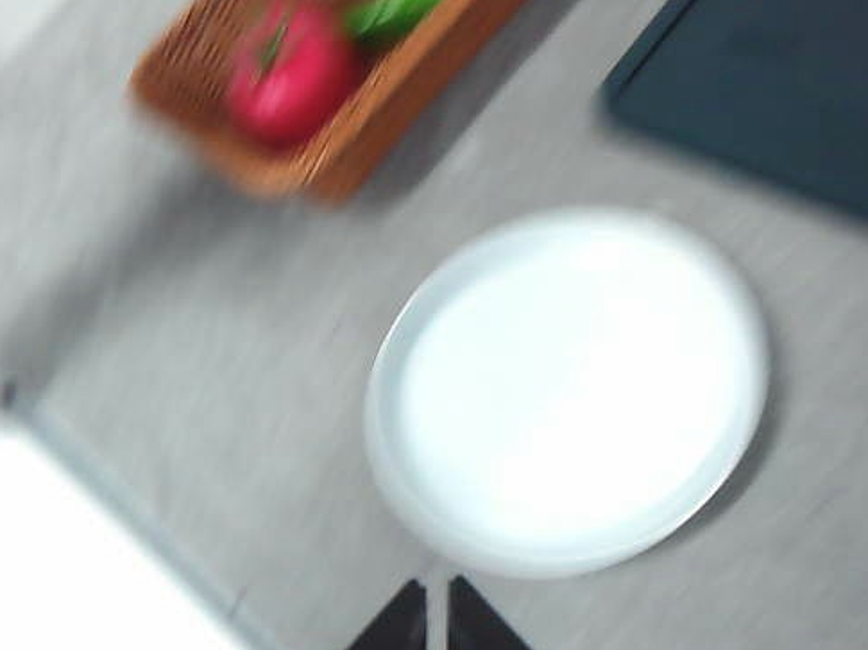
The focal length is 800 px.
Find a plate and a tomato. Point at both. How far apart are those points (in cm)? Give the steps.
Plate: pixel (568, 385), depth ≈ 39.2 cm
Tomato: pixel (297, 68), depth ≈ 48.5 cm
Offset in the image plane ≈ 24.2 cm
Depth offset = 48.5 − 39.2 = 9.3 cm
Total distance = √(offset in the image plane² + depth offset²) = √(24.2² + 9.3²) = 25.9 cm
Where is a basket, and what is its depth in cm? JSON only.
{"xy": [178, 77], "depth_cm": 54.7}
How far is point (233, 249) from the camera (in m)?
0.520
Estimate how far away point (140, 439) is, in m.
0.483
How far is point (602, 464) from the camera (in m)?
0.370
